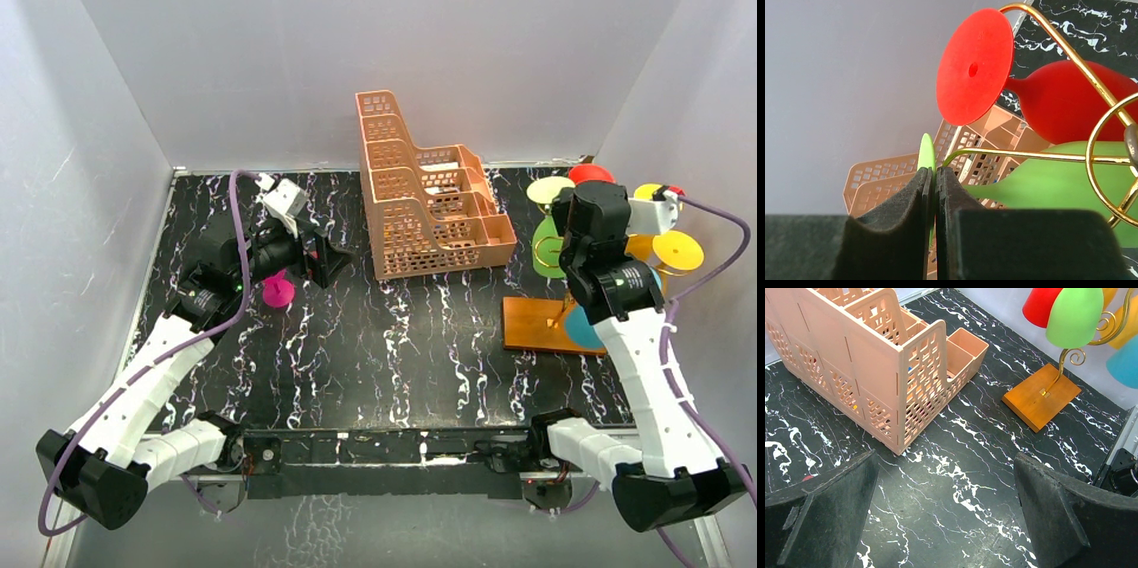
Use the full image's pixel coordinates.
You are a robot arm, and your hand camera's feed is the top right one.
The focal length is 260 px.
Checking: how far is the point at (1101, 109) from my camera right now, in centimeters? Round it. 19 cm, roughly.
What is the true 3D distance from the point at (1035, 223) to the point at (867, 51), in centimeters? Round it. I'd say 56 cm.
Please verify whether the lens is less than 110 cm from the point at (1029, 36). Yes
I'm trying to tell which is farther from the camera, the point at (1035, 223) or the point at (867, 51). I'd go with the point at (867, 51).
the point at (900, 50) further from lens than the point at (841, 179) No
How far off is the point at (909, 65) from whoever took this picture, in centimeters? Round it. 58 cm, roughly.
